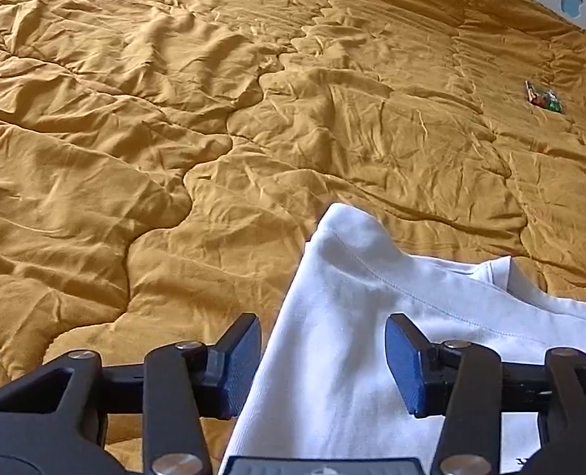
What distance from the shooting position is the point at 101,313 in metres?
0.249

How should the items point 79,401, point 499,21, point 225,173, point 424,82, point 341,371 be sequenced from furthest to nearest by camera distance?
point 499,21, point 424,82, point 225,173, point 341,371, point 79,401

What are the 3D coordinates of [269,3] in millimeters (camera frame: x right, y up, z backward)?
(-52, 464, -899)

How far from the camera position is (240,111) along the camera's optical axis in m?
0.502

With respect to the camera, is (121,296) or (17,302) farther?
(121,296)

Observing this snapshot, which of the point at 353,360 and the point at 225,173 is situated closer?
the point at 353,360

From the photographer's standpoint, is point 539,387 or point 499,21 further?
point 499,21

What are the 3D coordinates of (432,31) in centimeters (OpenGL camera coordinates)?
(39.4, 58.6, -127.0)

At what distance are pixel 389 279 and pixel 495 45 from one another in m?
1.300

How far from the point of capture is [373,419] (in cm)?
24.3

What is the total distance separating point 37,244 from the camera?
0.266 metres

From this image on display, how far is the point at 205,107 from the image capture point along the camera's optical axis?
47.5 centimetres

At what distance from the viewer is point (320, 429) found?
224 mm

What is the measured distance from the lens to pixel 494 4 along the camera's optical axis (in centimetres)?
139.2

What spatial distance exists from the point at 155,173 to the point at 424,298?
0.232 m

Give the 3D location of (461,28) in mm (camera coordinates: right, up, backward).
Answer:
(532, 663, -1396)

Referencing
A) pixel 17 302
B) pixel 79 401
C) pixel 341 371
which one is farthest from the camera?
pixel 341 371

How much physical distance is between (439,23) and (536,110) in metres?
0.481

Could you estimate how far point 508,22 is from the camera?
142.1 cm

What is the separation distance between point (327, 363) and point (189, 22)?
0.559m

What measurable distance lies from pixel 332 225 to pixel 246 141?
147 millimetres

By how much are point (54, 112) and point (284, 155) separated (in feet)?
0.725

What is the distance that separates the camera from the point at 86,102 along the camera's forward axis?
418 millimetres
